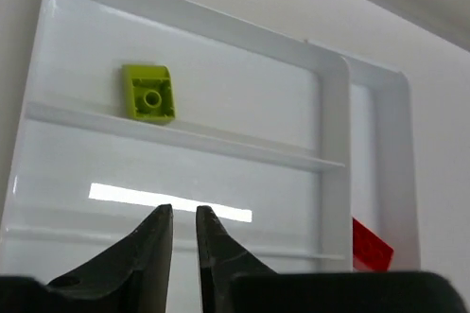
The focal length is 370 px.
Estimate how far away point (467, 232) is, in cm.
44.9
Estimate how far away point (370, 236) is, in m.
0.340
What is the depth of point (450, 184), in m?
0.449
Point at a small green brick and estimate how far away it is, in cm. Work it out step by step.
Pixel: (147, 84)
Endpoints: (125, 96), (172, 90)
Apparent size = √((172 - 125)² + (96 - 90)²) = 47 px
Real size ≈ 3.5 cm
Distance from the camera = focal length · real size / apparent size = 370 · 3.5 / 47 = 27.6 cm
